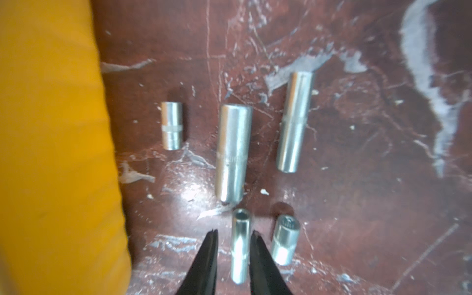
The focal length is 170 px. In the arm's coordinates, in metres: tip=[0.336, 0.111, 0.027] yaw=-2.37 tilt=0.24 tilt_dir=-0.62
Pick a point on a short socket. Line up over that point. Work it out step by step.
Short socket: pixel (284, 240)
Spot straight below the gripper: (233, 230)
Offset right in the picture: about 0.030 m
Offset up in the picture: about -0.003 m
Picture right, in the arm's axes = (cos(yaw), sin(yaw)) = (cos(-2.37), sin(-2.37)) = (-0.717, -0.697)
Picture up, in the arm's axes = (-sin(yaw), cos(yaw)) = (0.697, -0.717)
Move = offset right * picture right + offset up * picture up = 0.030 * (-0.717, -0.697) + (-0.003) * (0.697, -0.717) = (-0.024, -0.019) m
Target = tip + move = (0.336, 0.111) + (-0.024, -0.019) = (0.312, 0.092) m
Distance to move = sqrt((-0.024)^2 + (-0.019)^2) = 0.031 m
Already lined up (within 0.02 m)? 0.031 >= 0.02, so no
